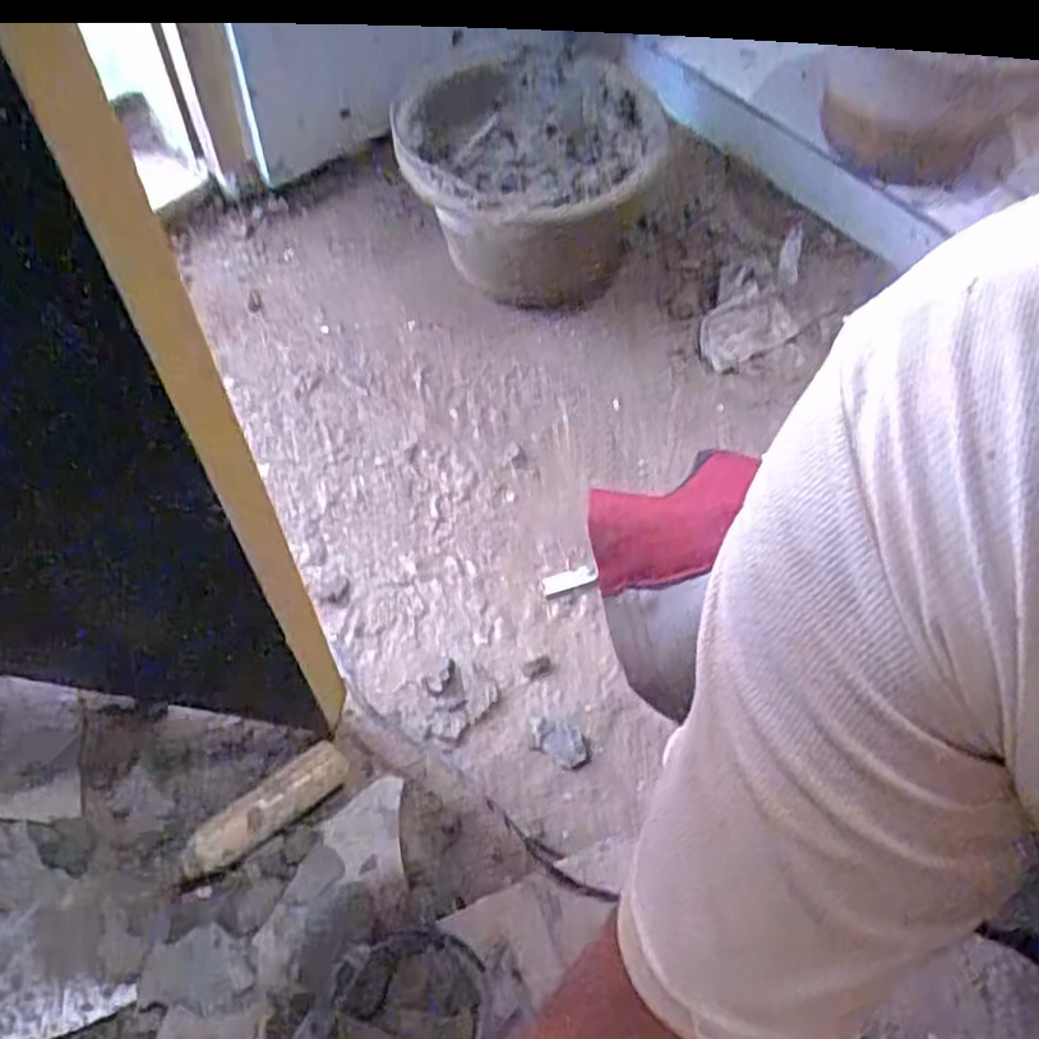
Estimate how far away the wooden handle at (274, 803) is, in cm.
65.2
